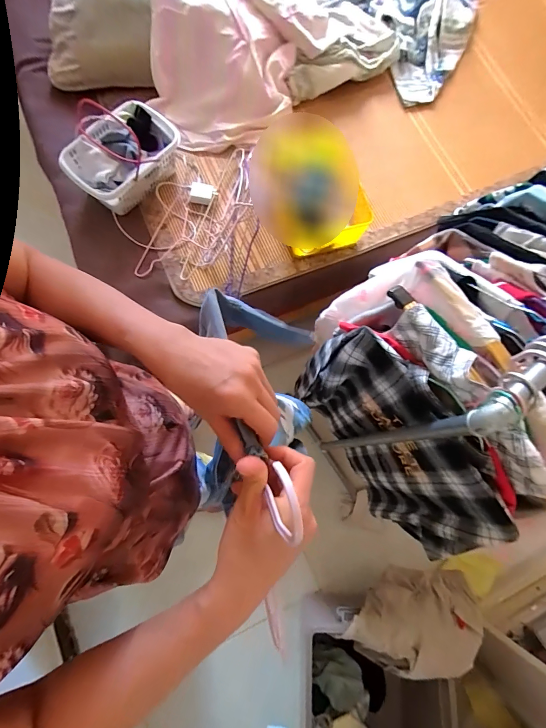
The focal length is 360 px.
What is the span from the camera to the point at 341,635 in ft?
3.000

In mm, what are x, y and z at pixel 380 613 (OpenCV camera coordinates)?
(278, 646, 918)

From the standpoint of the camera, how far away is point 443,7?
107.5 centimetres

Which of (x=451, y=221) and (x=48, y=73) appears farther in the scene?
(x=48, y=73)

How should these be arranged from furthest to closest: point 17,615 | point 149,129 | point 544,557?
point 544,557 > point 149,129 > point 17,615

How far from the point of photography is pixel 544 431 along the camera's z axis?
45.3 centimetres

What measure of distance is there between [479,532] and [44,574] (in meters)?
0.586

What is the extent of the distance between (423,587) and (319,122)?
1.354 meters

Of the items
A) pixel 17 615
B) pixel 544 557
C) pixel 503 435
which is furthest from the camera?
pixel 544 557

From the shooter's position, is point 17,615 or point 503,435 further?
point 503,435

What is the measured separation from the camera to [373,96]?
3.687ft

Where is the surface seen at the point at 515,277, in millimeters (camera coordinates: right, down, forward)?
(380, -136, 557)

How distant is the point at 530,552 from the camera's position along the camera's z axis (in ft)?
4.052

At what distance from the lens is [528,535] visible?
1.277m

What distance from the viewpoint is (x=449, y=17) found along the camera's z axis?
3.623 ft

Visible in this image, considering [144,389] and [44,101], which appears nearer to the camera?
[144,389]

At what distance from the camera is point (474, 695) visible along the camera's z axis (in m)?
1.078

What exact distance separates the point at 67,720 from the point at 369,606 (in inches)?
35.31

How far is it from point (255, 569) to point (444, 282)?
1.437 feet

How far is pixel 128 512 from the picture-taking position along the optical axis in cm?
31.1

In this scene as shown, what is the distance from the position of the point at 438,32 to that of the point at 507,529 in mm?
1425

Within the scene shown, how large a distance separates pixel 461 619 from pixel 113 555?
94.6 centimetres

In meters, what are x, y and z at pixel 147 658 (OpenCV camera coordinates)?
(-0.095, 0.224, 0.271)
